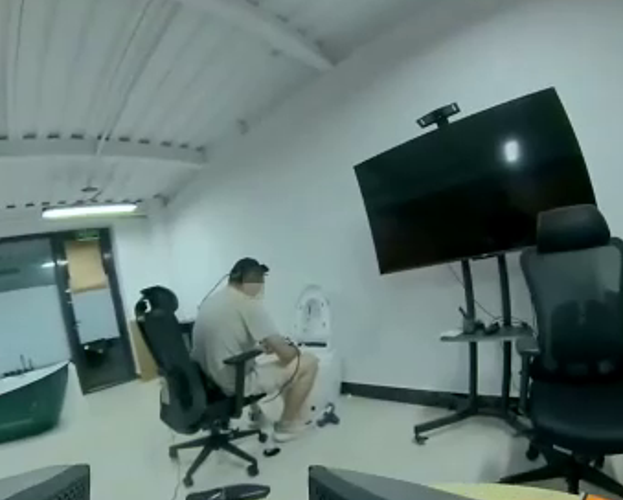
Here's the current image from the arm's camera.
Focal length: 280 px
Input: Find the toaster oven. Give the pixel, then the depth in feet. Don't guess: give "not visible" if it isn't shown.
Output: not visible
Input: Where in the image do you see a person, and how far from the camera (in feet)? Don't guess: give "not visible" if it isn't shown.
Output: column 247, row 344, 7 feet
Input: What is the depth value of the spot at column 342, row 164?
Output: 13 feet.
